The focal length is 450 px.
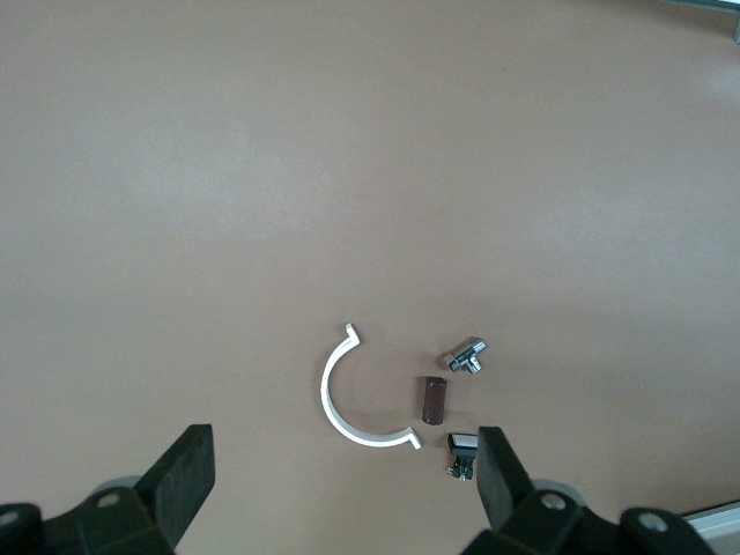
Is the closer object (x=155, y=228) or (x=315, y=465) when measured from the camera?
(x=155, y=228)

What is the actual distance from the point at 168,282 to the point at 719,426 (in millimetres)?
820

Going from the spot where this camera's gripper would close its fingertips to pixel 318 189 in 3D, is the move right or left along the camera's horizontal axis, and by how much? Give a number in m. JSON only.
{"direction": "left", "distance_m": 0.064}

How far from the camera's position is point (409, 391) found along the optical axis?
63.7cm

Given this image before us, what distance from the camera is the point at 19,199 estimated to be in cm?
59.7

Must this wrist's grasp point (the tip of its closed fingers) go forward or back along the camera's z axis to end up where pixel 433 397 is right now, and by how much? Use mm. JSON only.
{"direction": "forward", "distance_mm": 453}

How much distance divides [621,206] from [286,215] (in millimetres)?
461

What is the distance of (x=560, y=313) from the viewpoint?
62.9cm

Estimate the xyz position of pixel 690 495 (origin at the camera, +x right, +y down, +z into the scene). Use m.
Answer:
(0.474, 0.318, 0.664)

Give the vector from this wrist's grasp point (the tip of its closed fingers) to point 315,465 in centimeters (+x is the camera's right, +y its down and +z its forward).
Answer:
(-7.4, 20.2, 48.2)

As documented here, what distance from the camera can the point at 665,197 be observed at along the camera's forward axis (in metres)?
0.614

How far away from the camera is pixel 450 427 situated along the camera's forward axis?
0.644 m

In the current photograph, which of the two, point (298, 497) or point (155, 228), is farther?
point (298, 497)

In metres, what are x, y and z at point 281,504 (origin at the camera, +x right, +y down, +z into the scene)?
(-0.135, 0.325, 0.652)

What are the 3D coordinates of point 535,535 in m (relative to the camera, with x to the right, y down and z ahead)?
(0.033, 0.052, 0.092)

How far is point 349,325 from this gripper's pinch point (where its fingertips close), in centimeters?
45.3

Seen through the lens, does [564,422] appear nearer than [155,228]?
No

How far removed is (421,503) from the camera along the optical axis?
656mm

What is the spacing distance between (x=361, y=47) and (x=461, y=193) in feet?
0.764

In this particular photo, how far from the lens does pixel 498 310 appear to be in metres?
0.627

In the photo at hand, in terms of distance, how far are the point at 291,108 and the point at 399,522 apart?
607 millimetres

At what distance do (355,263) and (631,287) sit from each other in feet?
1.279

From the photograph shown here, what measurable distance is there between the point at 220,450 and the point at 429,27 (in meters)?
0.650

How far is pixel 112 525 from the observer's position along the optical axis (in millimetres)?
95

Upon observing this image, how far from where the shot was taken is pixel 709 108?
23.69 inches
